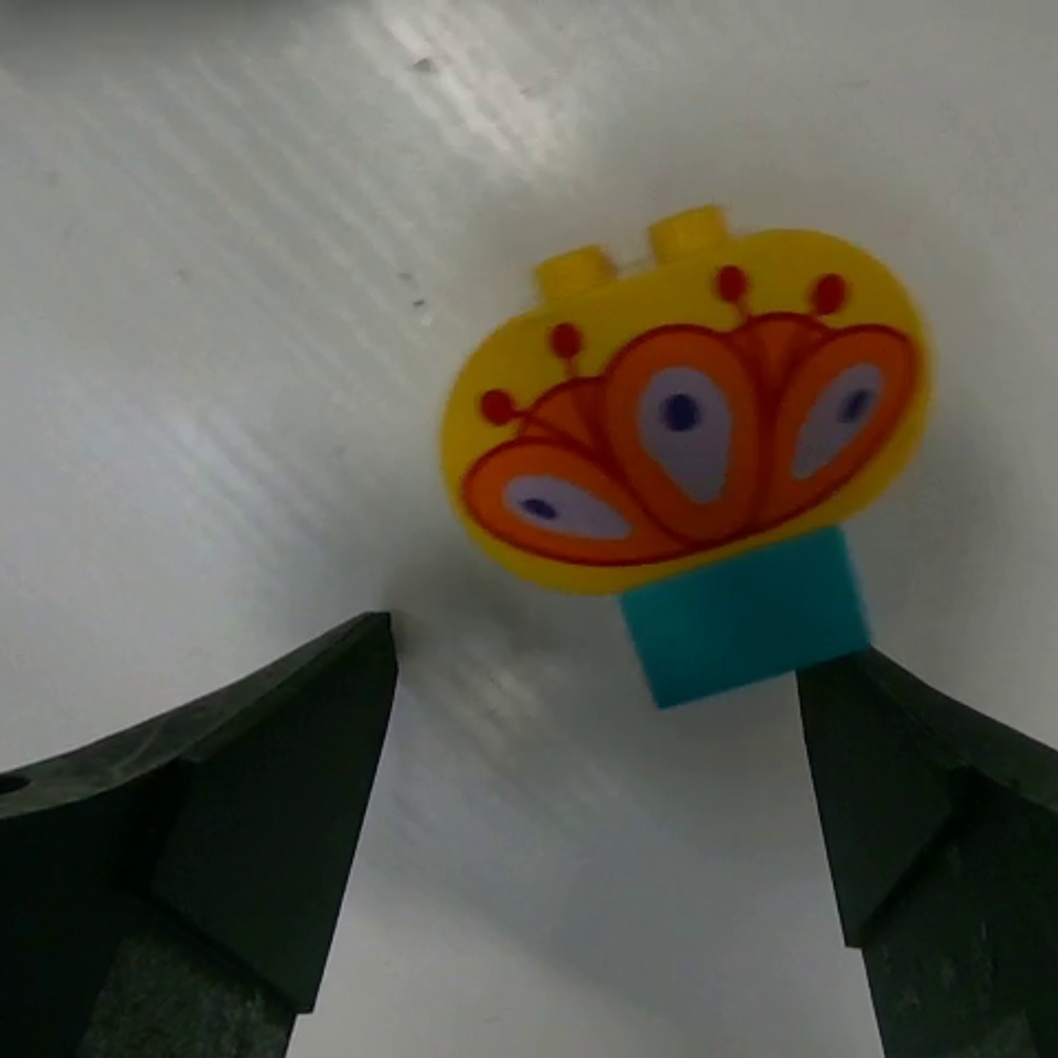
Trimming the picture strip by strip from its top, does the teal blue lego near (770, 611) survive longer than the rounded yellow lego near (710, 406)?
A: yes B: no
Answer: A
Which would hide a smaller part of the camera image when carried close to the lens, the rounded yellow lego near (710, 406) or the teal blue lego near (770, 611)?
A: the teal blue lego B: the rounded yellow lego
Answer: A
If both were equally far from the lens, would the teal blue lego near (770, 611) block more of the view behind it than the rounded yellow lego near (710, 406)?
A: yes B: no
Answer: B
